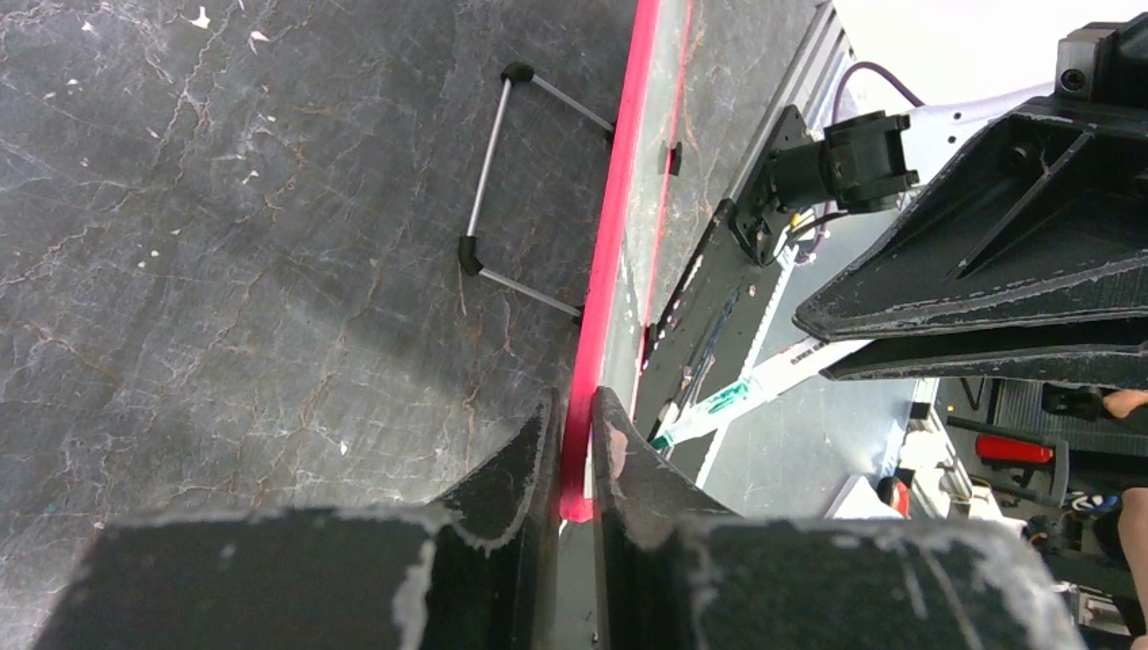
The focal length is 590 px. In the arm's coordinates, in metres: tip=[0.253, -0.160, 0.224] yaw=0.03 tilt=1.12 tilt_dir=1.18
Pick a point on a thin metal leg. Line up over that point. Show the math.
Thin metal leg: at (543, 84)
Spot straight below the gripper: (322, 388)
Error right in the picture ≈ 0.147 m
Error up in the picture ≈ 0.217 m
Picture right, in the arm's axes = (cos(yaw), sin(yaw)) = (cos(0.03), sin(0.03)) = (1.000, 0.030)
Picture up, in the arm's axes = (-sin(yaw), cos(yaw)) = (-0.030, 1.000)
Move = error right × picture right + error up × picture up = 0.147 × (1.000, 0.030) + 0.217 × (-0.030, 1.000) = (0.140, 0.221) m
Target = tip + move = (0.253, -0.160) + (0.140, 0.221) = (0.393, 0.061) m
Distance to move = √(0.140² + 0.221²) = 0.262 m
Lined up before the move (within 0.02 m)? 0.262 ≥ 0.02, so no
